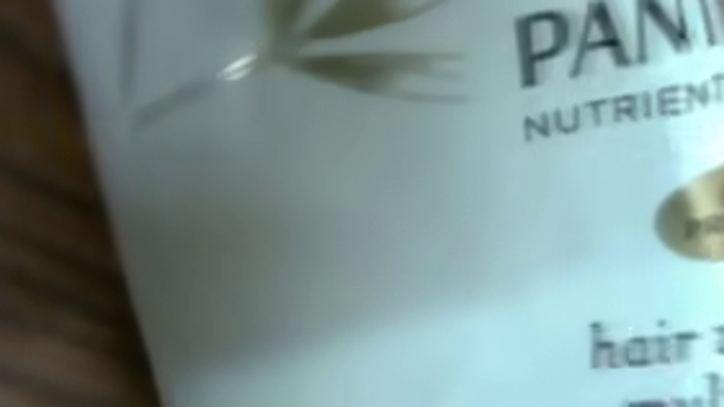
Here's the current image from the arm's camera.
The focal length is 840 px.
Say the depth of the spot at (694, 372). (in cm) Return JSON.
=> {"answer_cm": 6.7}
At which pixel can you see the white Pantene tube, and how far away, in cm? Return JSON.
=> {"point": [428, 274], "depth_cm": 7.1}
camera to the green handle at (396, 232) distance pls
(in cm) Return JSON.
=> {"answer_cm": null}
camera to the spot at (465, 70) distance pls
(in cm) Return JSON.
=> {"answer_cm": 7.0}
